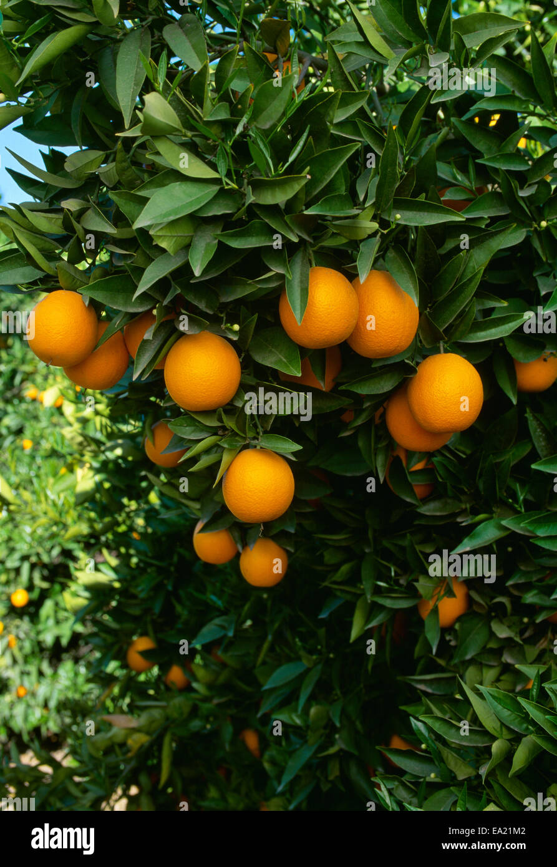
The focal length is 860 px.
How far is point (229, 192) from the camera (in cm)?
76.7
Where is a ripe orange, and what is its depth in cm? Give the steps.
Pixel: (383, 317)
Opposite edges: (382, 271), (383, 357)
Span in pixels = √((383 - 382)² + (357 - 271)²) = 86 px
Actual span ≈ 8.1 cm
Distance from the camera = focal length × actual span / span in pixels = 860 × 8.1 / 86 = 81.0 cm
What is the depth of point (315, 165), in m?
0.765
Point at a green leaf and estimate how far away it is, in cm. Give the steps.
Pixel: (131, 70)
Opposite edges: (125, 128), (137, 28)
Span in pixels = √((137 - 125)² + (128 - 28)²) = 101 px
Actual span ≈ 9.3 cm
Distance from the camera = focal length × actual span / span in pixels = 860 × 9.3 / 101 = 79.2 cm
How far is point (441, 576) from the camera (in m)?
0.967
